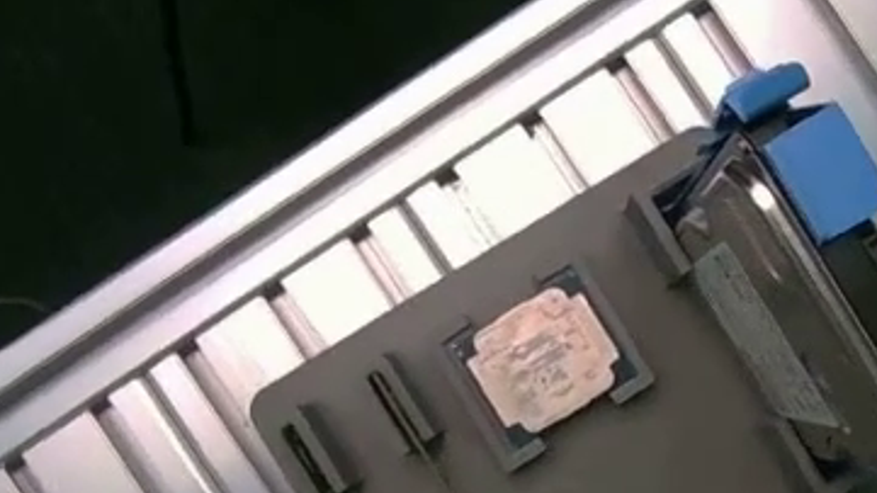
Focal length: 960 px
### Quick check: width of the square silver processor chip? Report lengths in mm.
49 millimeters

